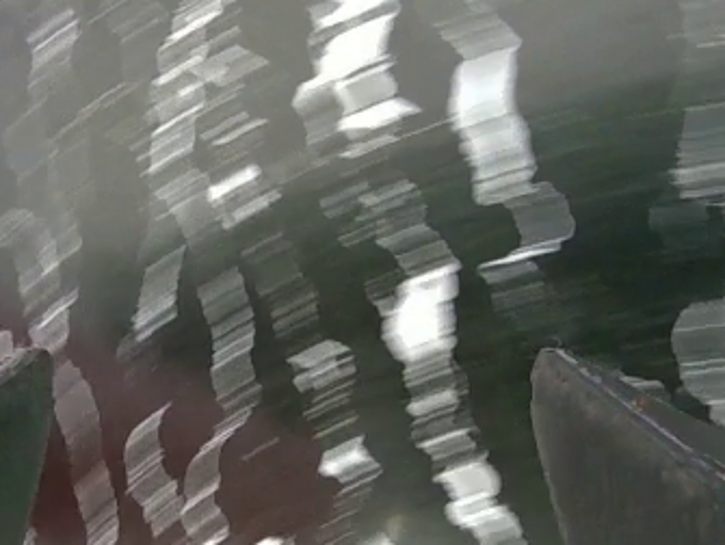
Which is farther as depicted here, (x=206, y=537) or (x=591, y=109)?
(x=206, y=537)

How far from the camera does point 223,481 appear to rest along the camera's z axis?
11.40 inches

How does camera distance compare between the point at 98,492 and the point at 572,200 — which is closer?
the point at 572,200

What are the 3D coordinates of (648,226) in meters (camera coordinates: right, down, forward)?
(0.083, -0.014, 0.254)

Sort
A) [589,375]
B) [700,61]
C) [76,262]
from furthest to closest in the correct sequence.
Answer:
[76,262], [700,61], [589,375]

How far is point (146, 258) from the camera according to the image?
12.20 inches

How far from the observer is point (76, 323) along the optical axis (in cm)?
31.7

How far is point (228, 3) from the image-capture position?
1.017 ft

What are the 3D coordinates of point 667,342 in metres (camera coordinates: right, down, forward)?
(0.087, 0.020, 0.249)

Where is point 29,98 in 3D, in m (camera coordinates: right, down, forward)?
(-0.137, -0.071, 0.337)

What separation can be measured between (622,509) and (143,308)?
0.226 m

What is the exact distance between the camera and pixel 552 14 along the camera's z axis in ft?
0.886

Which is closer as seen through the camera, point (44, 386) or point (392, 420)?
point (44, 386)

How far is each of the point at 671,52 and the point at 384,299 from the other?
11.4 centimetres

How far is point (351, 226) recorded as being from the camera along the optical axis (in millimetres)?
285

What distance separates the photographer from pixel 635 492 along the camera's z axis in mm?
109

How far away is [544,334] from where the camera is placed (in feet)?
0.853

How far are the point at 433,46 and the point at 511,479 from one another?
5.52 inches

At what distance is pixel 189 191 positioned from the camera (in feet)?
1.007

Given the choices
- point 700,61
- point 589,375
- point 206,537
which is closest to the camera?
point 589,375

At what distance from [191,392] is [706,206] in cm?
17.7

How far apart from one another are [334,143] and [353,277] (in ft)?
0.154

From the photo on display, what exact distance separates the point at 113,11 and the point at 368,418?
0.617ft
